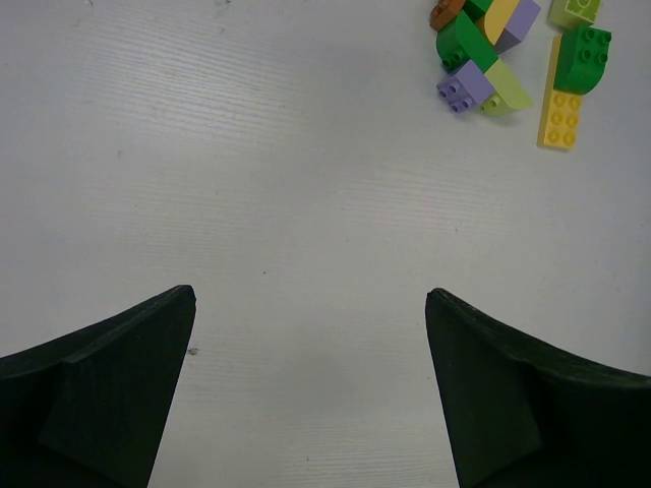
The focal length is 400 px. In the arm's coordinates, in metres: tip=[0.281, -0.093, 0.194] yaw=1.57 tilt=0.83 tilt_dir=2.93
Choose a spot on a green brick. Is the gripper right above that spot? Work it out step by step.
Green brick: pixel (584, 45)
Spot straight below the gripper: (265, 253)
Offset right in the image ≈ 0.259 m
Offset up in the image ≈ 0.174 m
Image right, in the arm's axes = (cos(yaw), sin(yaw)) = (cos(1.57), sin(1.57)) = (0.001, 1.000)
Image up, in the arm's axes = (-sin(yaw), cos(yaw)) = (-1.000, 0.001)
Move = offset right × image right + offset up × image up = 0.259 × (0.001, 1.000) + 0.174 × (-1.000, 0.001) = (-0.174, 0.259) m
Goal = tip + move = (0.281, -0.093) + (-0.174, 0.259) = (0.107, 0.166) m
Length of the move = √((-0.174)² + 0.259²) = 0.312 m
Lined up (within 0.02 m)? 0.312 ≥ 0.02, so no
